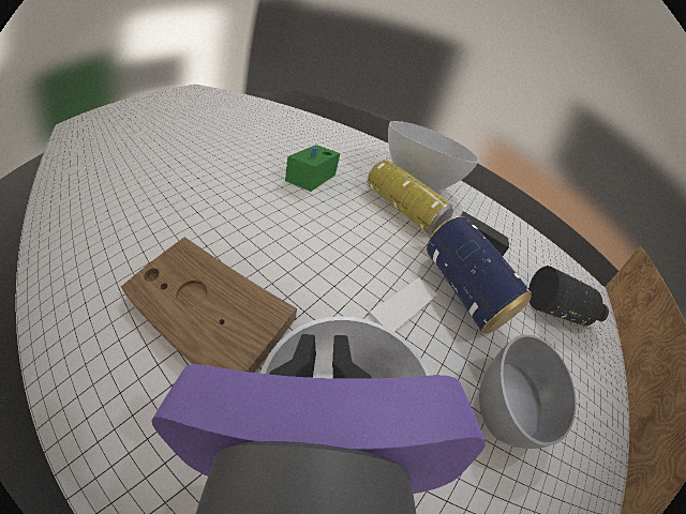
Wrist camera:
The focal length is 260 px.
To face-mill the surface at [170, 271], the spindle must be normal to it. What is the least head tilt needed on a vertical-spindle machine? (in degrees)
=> 0°
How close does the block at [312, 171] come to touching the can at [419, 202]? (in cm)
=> 5.6 centimetres
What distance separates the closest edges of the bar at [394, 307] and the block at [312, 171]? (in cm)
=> 19.4 centimetres
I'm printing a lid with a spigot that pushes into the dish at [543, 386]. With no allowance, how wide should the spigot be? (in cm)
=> 10.2 centimetres
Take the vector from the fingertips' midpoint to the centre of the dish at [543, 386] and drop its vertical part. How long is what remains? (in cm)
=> 18.9 centimetres
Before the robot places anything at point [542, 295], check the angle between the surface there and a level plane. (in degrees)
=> 90°
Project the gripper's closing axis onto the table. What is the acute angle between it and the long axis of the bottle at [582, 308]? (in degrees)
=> 12°
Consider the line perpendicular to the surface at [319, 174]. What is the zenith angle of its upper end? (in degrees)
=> 90°
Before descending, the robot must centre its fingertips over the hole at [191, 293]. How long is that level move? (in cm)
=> 11.6 centimetres
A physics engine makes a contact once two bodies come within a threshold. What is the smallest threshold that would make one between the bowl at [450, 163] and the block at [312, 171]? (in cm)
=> 9.6 centimetres
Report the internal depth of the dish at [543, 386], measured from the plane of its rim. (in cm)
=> 3.8 centimetres
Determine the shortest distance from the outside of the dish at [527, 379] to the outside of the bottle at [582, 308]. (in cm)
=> 8.8 centimetres
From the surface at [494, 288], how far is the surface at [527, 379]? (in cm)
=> 11.1 centimetres
